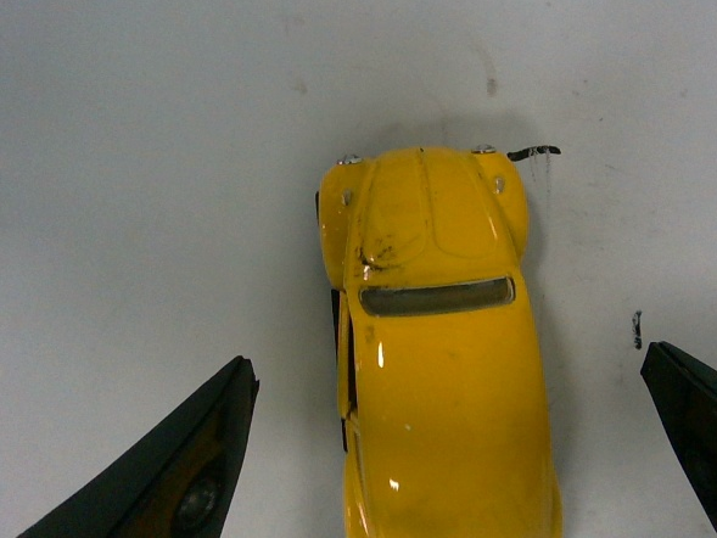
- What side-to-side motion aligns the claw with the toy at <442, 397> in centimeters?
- right by 0.2 centimetres
